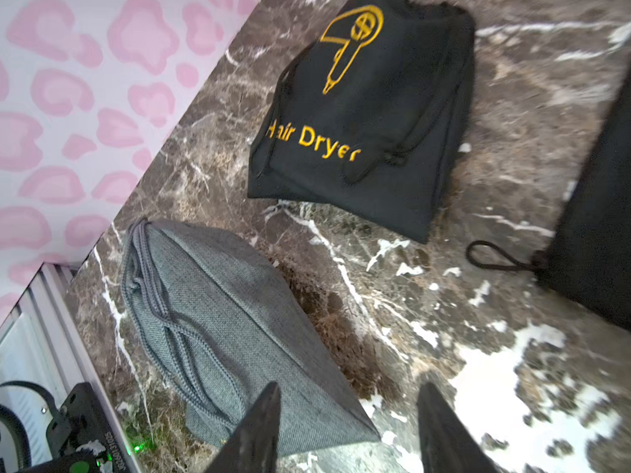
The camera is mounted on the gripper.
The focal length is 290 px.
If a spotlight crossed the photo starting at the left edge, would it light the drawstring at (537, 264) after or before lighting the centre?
after
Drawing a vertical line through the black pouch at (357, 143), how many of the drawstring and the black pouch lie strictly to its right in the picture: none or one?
one
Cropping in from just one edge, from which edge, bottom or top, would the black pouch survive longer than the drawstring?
bottom
